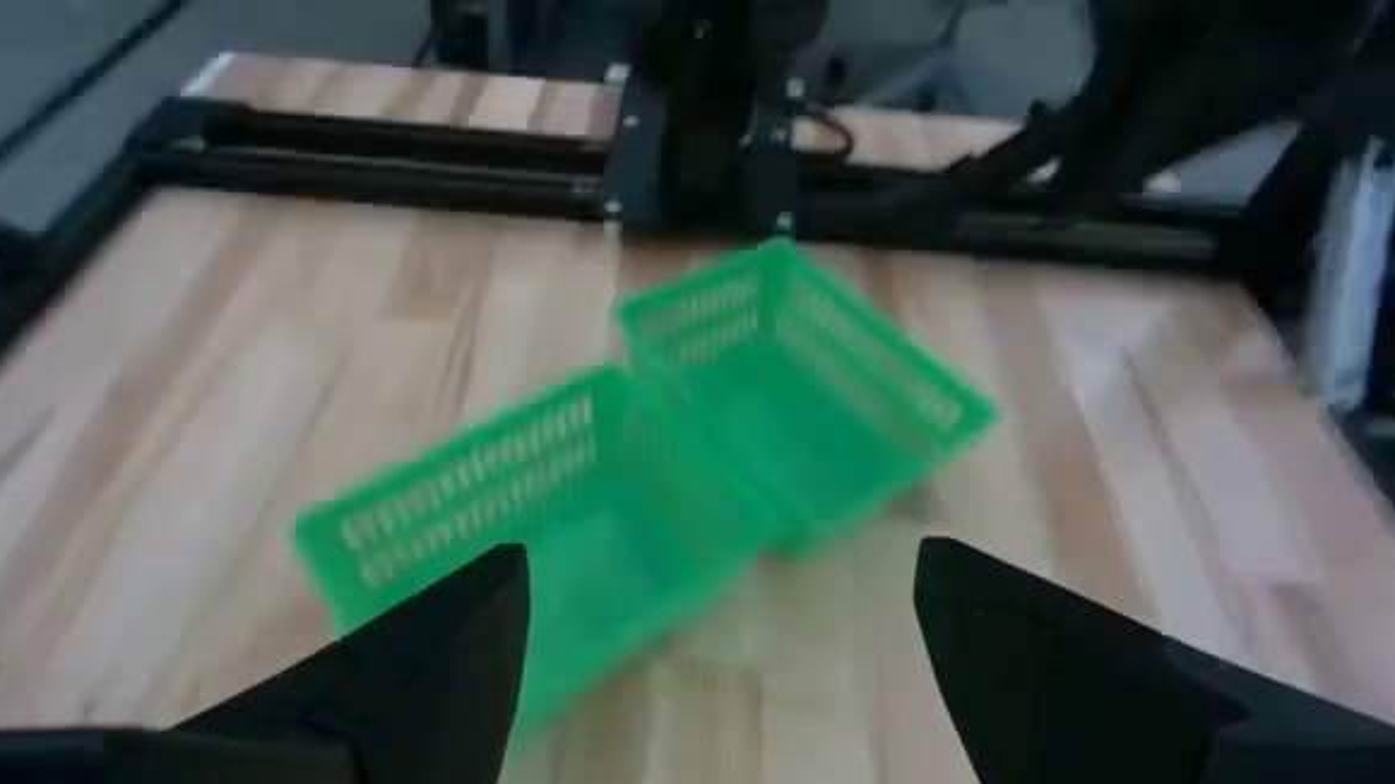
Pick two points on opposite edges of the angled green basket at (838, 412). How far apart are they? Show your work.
True span ≈ 14.7 cm
Opposite edges: (715, 268), (898, 491)
Span in the image = sqrt((898 - 715)^2 + (491 - 268)^2) = 288 px
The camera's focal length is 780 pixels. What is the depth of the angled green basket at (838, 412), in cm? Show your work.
Distance = focal length * true span / span in the image = 780 * 14.7 / 288 = 39.8 cm
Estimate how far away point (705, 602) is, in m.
0.351
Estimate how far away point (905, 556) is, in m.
0.374
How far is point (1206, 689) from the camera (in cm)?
6.4
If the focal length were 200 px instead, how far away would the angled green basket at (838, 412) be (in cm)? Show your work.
Distance = focal length * true span / span in the image = 200 * 14.7 / 288 = 10.2 cm
